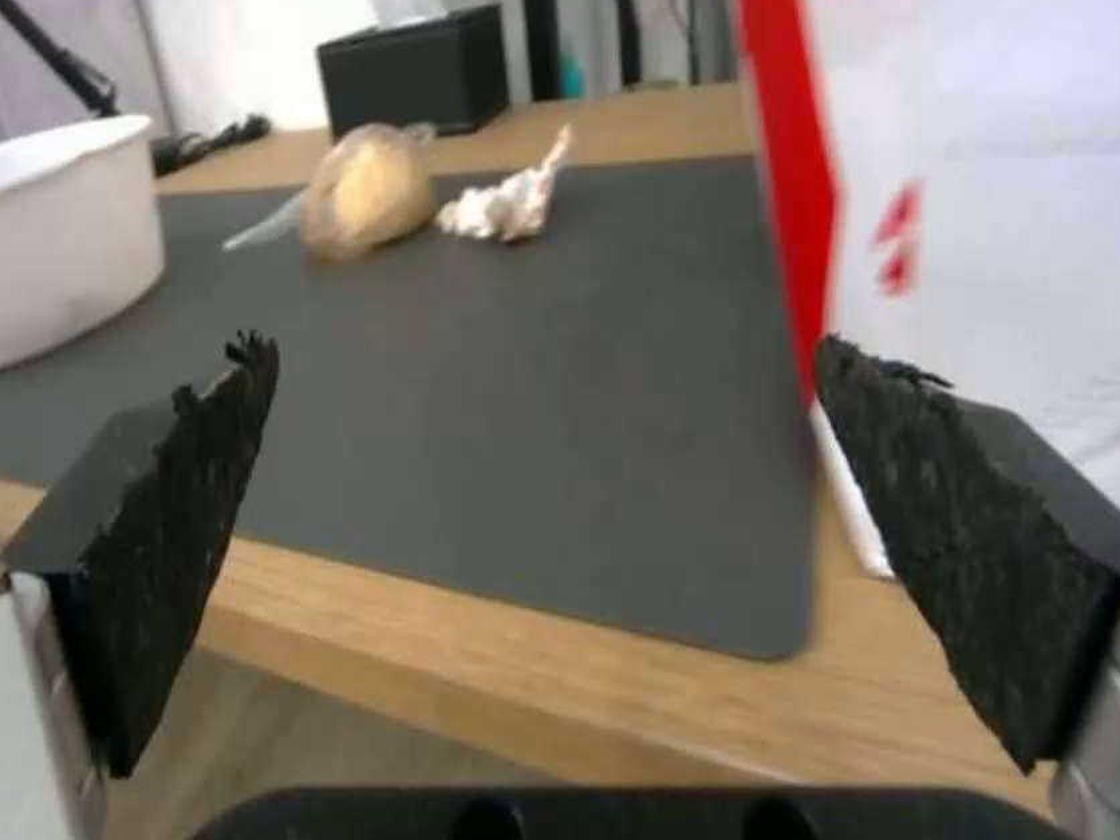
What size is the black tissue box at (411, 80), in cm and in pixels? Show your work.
Actual size ≈ 22.4 cm
Endpoints: (326, 96), (504, 63)
Size in the image = √((504 − 326)² + (96 − 63)²) = 181 px
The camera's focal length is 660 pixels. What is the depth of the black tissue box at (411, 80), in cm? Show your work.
Distance from the camera = focal length × actual size ÷ size in the image = 660 × 22.4 ÷ 181 = 81.7 cm
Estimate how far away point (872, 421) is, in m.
0.107
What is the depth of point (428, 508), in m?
0.265
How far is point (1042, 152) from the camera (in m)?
0.155
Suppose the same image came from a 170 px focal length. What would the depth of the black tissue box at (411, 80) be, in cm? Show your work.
Distance from the camera = focal length × actual size ÷ size in the image = 170 × 22.4 ÷ 181 = 21.0 cm
